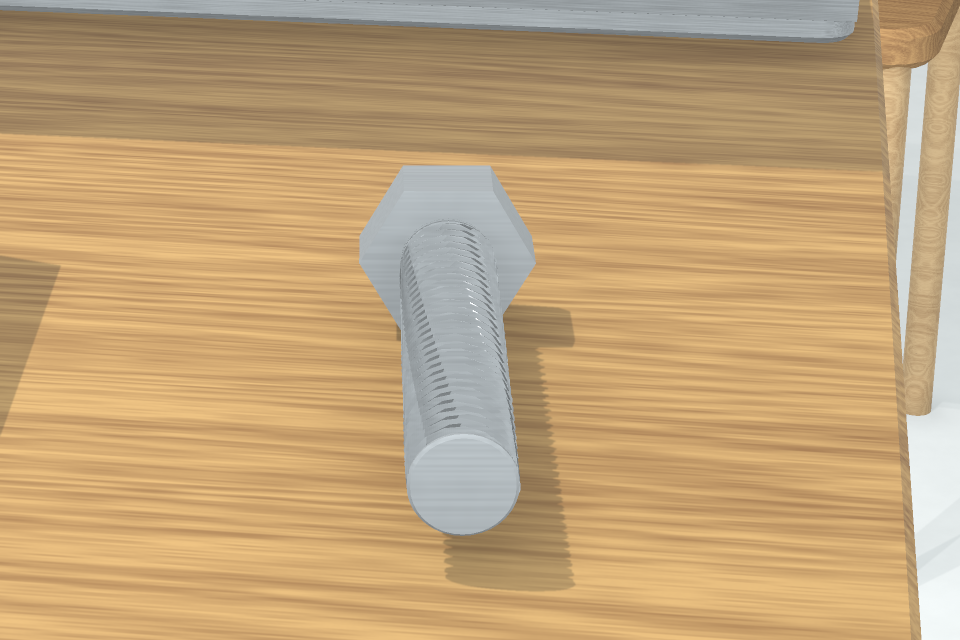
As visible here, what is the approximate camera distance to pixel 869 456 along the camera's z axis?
515 mm

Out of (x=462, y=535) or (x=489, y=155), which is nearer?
(x=462, y=535)

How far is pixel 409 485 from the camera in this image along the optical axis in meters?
0.464

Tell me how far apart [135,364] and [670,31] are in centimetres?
25.9

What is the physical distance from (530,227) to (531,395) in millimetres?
93

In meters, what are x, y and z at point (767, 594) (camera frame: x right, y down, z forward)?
(0.049, 0.046, 0.464)

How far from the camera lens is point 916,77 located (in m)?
3.324

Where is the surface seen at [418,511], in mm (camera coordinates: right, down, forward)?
(-10, 32, 466)

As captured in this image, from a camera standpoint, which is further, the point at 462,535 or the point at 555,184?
the point at 555,184

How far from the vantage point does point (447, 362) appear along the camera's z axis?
49.0cm

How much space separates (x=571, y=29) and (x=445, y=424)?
312 millimetres

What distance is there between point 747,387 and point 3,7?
314mm

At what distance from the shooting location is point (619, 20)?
76.0 centimetres

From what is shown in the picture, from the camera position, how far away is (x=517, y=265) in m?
0.560

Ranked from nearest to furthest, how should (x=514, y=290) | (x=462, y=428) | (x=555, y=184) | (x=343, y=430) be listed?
1. (x=462, y=428)
2. (x=343, y=430)
3. (x=514, y=290)
4. (x=555, y=184)

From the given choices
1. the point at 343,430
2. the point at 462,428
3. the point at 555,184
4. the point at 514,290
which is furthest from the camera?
the point at 555,184

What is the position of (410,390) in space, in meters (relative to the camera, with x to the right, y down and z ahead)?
(-0.012, 0.013, 0.491)

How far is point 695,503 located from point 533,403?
0.168ft

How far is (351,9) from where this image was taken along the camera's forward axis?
0.765 metres

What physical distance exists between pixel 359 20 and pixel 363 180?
127 millimetres

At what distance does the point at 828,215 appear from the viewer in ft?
2.079

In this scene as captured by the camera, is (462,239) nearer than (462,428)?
No

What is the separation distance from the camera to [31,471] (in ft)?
1.650
